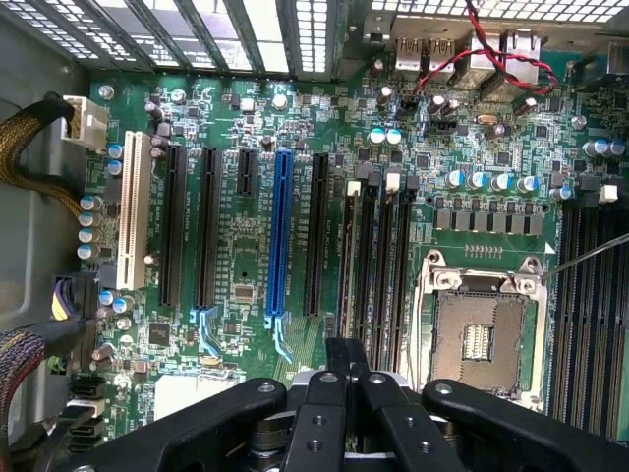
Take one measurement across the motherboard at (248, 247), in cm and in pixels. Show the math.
Real size: about 27.2 cm
Edges: (80, 256), (561, 232)
Size in the image = sqrt((561 - 80)^2 + (256 - 232)^2) = 482 px
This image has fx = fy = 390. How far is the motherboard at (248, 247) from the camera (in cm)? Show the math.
Distance = focal length * real size / size in the image = 390 * 27.2 / 482 = 22.0 cm
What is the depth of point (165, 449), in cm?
7.7
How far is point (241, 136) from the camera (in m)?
0.221
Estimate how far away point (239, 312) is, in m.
0.223
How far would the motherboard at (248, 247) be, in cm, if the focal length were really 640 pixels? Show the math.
Distance = focal length * real size / size in the image = 640 * 27.2 / 482 = 36.1 cm
